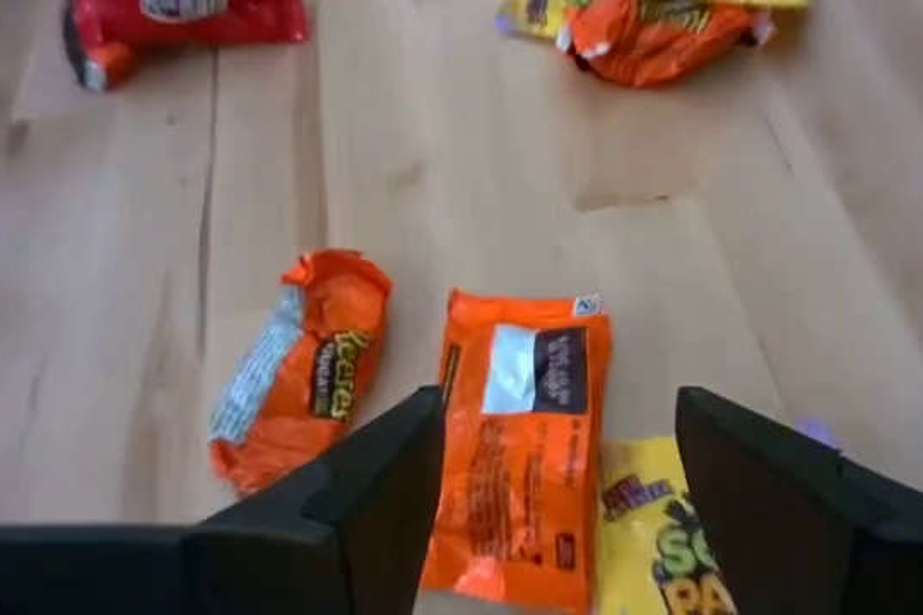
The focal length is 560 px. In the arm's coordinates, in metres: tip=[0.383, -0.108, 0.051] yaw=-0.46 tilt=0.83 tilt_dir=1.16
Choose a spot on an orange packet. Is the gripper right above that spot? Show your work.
Orange packet: at (517, 446)
Spot straight below the gripper: (560, 453)
Error right in the picture ≈ -0.011 m
Error up in the picture ≈ 0.002 m
Picture right, in the arm's axes = (cos(yaw), sin(yaw)) = (cos(-0.46), sin(-0.46)) = (0.896, -0.444)
Picture up, in the arm's axes = (-sin(yaw), cos(yaw)) = (0.444, 0.896)
Move = error right * picture right + error up * picture up = -0.011 * (0.896, -0.444) + 0.002 * (0.444, 0.896) = (-0.009, 0.007) m
Target = tip + move = (0.383, -0.108) + (-0.009, 0.007) = (0.374, -0.101) m
Length of the move = sqrt((-0.009)^2 + 0.007^2) = 0.011 m
Lined up (within 0.02 m)? 0.011 < 0.02, so yes
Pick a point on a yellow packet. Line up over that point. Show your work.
Yellow packet: at (670, 538)
Spot straight below the gripper: (560, 453)
Error right in the picture ≈ 0.027 m
Error up in the picture ≈ -0.020 m
Picture right, in the arm's axes = (cos(yaw), sin(yaw)) = (cos(-0.46), sin(-0.46)) = (0.896, -0.444)
Picture up, in the arm's axes = (-sin(yaw), cos(yaw)) = (0.444, 0.896)
Move = error right * picture right + error up * picture up = 0.027 * (0.896, -0.444) + (-0.020) * (0.444, 0.896) = (0.015, -0.030) m
Target = tip + move = (0.383, -0.108) + (0.015, -0.030) = (0.398, -0.138) m
Length of the move = sqrt(0.015^2 + (-0.030)^2) = 0.034 m
Lined up before moving (within 0.02 m)? 0.034 >= 0.02, so no
